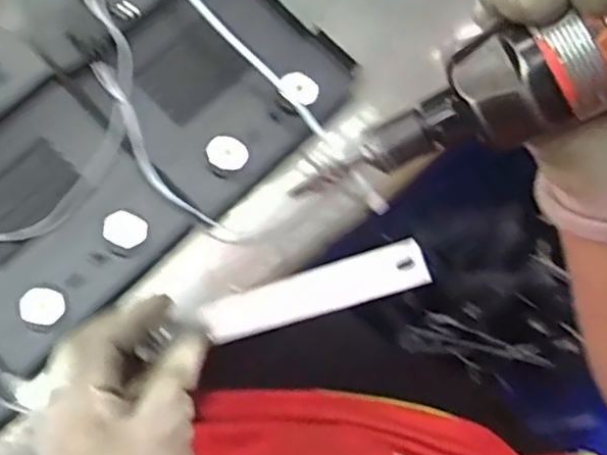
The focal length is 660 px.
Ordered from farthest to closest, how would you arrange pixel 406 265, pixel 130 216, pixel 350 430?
pixel 350 430 > pixel 130 216 > pixel 406 265

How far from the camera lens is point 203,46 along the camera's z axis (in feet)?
1.633

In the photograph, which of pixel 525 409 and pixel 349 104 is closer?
pixel 349 104

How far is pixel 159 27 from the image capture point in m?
0.492

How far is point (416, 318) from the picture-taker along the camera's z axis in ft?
3.502

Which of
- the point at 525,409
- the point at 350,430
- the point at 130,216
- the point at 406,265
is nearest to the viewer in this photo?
the point at 406,265

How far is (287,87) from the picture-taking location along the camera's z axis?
0.453 metres

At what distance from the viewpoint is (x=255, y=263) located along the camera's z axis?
0.447 meters

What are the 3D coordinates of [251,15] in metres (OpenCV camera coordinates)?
(-0.038, -0.154, 0.478)

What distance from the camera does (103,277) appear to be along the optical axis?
1.344 feet

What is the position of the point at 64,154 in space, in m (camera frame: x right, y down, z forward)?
(-0.162, -0.050, 0.434)

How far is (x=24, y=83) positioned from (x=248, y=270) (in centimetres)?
20.2

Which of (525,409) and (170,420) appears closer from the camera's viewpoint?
(170,420)

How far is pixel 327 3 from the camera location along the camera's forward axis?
49.0 cm

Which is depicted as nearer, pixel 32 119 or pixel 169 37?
pixel 32 119

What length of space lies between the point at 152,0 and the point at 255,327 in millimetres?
267

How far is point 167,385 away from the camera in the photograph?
0.324m

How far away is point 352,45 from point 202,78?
0.116 meters

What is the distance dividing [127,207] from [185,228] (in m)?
0.040

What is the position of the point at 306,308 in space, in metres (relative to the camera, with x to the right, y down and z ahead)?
(0.001, 0.041, 0.339)

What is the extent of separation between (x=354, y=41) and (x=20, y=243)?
0.908 ft

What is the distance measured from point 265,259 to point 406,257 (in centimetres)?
14.8

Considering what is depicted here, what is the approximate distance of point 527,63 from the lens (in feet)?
0.695
